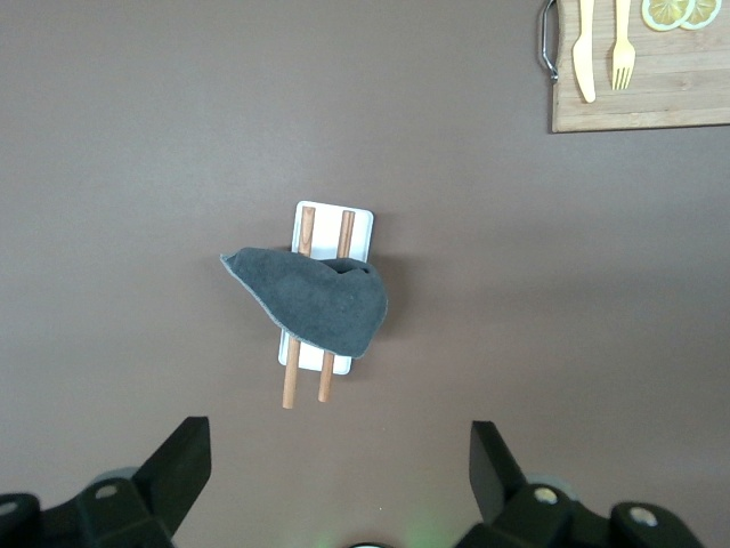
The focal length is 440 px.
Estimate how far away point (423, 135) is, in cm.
58.8
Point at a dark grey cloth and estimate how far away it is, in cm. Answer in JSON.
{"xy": [331, 303], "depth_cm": 46.1}
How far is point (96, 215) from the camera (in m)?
0.622
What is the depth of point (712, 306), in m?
0.616
